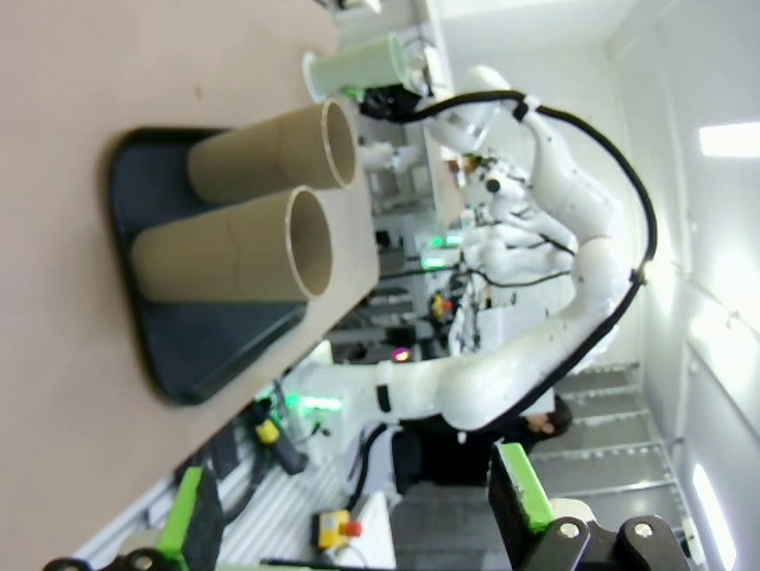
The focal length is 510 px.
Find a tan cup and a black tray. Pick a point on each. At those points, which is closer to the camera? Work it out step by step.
Tan cup: pixel (306, 145), depth ≈ 43.5 cm
Black tray: pixel (197, 344), depth ≈ 49.5 cm
Compare the depths: 43.5 < 49.5
Answer: tan cup
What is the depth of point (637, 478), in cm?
342.4
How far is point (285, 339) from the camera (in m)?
0.665
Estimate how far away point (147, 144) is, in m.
0.448
